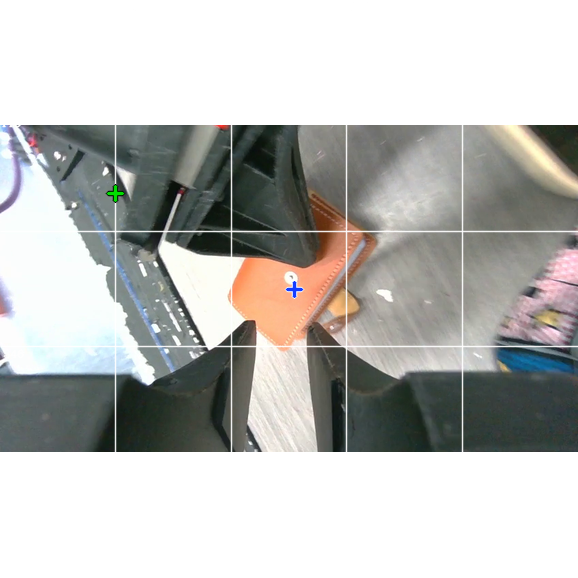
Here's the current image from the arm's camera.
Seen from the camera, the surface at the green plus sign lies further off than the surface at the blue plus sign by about 4.4 inches.
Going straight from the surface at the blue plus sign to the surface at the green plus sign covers 9.6 inches.
